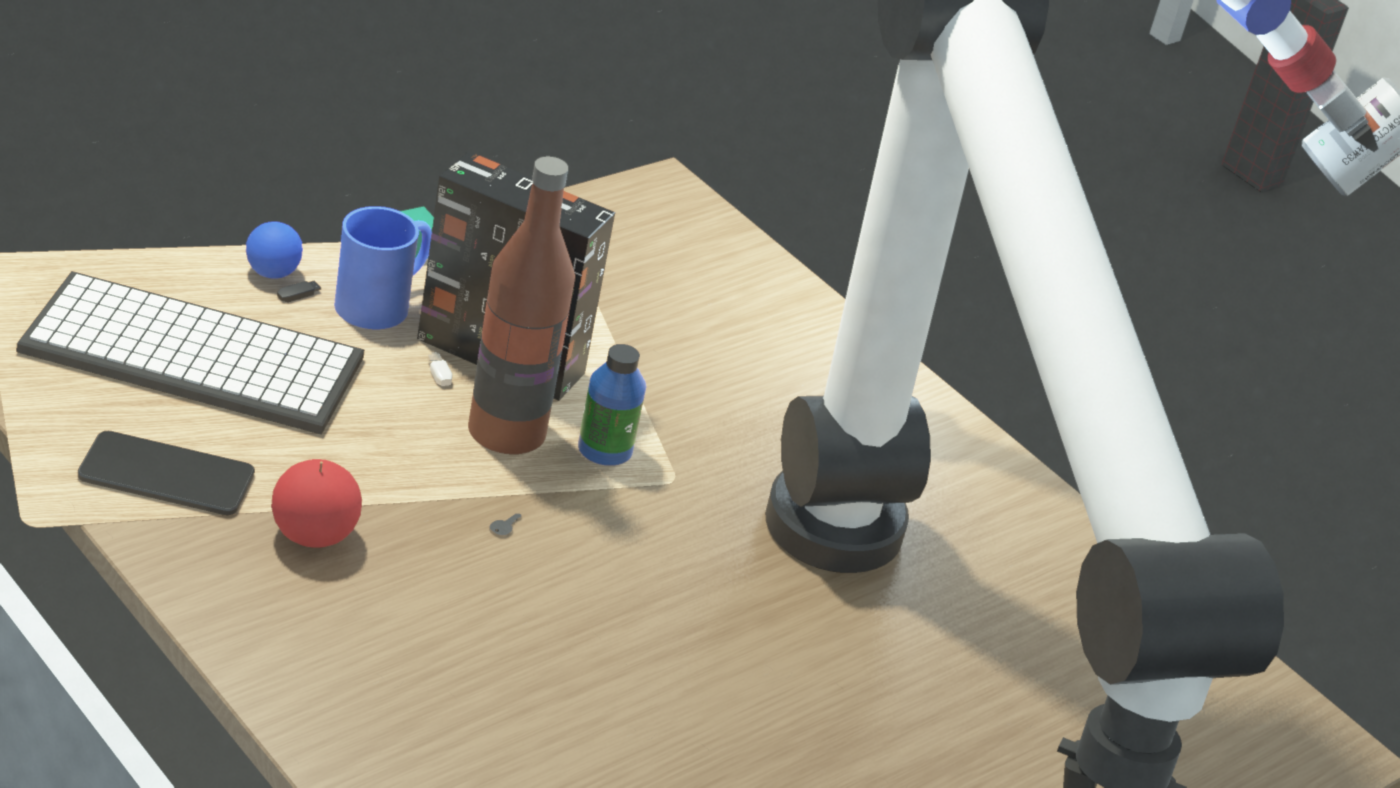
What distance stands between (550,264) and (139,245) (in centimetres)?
195.5

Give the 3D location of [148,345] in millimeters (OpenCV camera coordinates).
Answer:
(-524, -46, 2389)

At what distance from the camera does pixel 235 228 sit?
4.146 metres

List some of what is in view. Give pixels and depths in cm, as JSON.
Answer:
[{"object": "bottle", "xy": [613, 408], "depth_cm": 235.4}, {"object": "plug", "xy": [298, 291], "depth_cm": 251.3}]

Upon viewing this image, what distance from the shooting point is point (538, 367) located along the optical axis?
2325 mm

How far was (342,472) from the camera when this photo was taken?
221.2 centimetres

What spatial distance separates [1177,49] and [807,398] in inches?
125.17

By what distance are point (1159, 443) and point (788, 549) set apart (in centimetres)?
59.3

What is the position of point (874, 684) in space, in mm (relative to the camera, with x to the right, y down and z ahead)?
(154, 256, 2219)

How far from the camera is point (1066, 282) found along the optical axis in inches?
73.90

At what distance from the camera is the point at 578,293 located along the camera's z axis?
2.383 metres

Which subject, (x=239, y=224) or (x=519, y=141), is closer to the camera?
(x=239, y=224)

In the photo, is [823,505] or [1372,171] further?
[1372,171]

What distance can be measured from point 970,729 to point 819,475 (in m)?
0.264

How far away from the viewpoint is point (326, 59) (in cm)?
462.1

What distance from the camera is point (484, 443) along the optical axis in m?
2.382

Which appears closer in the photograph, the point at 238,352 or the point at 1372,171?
the point at 238,352

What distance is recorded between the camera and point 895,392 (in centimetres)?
224.7
